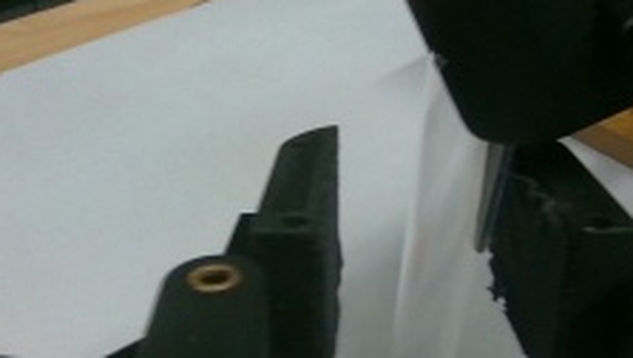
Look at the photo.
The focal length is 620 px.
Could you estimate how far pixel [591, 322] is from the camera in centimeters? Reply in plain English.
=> 7.4 cm from the camera.
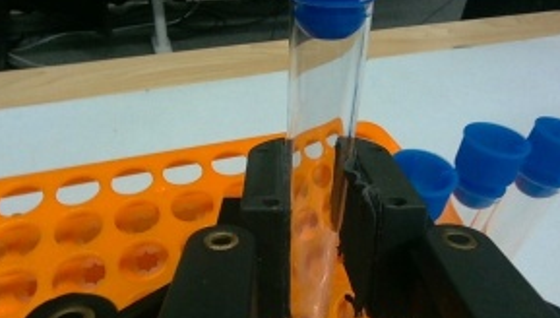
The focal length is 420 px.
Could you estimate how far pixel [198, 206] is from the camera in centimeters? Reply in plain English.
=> 17.9 cm from the camera.
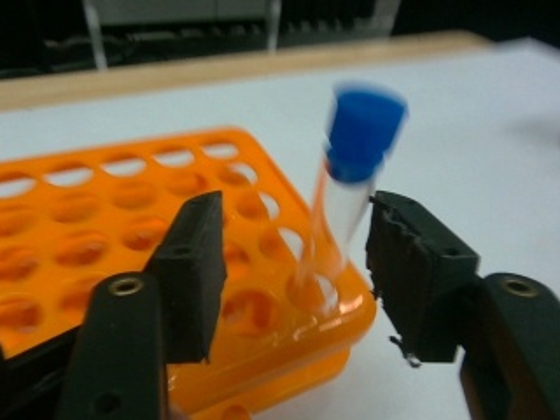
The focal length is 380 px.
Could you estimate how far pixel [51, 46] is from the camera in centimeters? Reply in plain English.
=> 177.3 cm from the camera.
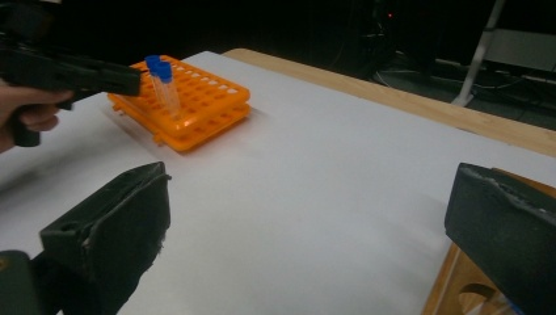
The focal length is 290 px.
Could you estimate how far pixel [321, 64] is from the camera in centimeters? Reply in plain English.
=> 161.8 cm from the camera.
